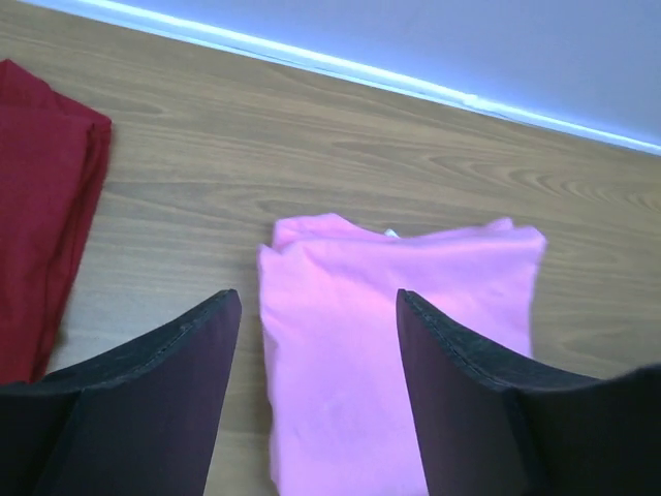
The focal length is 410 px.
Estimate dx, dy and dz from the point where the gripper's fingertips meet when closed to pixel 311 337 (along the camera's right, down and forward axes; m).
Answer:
(-0.011, 0.046, 0.154)

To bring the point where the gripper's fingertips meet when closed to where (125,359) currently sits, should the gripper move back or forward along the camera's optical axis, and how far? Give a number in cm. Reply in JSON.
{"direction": "back", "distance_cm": 6.8}

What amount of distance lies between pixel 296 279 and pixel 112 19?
0.291 metres

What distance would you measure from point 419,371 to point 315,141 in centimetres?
32.0

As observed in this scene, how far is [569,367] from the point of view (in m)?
0.389

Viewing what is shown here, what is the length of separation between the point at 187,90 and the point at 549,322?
15.76 inches

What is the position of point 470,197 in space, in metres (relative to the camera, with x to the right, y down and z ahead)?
(0.136, -0.056, 0.401)

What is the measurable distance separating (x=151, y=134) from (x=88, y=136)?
5.2cm

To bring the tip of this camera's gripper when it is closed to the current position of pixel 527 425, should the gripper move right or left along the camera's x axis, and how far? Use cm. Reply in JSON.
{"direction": "right", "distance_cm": 2.6}

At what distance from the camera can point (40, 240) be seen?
0.264 metres

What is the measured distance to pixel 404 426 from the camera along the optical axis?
0.090 meters

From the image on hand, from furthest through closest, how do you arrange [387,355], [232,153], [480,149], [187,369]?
1. [480,149]
2. [232,153]
3. [387,355]
4. [187,369]

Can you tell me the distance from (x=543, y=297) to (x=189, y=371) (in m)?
0.400

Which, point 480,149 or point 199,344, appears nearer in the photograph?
point 199,344

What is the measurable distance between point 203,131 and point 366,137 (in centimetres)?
14.7

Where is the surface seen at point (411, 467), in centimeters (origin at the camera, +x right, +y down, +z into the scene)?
(1.6, 4.4, 8.3)

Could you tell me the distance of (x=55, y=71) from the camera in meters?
0.321

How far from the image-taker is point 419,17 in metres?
0.351

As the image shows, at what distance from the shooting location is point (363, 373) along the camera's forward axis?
31.5cm

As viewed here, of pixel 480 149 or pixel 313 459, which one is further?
pixel 480 149

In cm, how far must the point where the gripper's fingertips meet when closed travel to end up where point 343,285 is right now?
17.4

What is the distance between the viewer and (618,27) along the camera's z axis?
0.345m

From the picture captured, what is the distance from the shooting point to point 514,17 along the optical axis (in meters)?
0.342

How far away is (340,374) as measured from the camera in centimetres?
30.8

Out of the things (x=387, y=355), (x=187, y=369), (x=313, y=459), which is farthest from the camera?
(x=313, y=459)

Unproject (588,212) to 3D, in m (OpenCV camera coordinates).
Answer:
(0.280, -0.046, 0.439)

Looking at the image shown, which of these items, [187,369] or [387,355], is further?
[387,355]
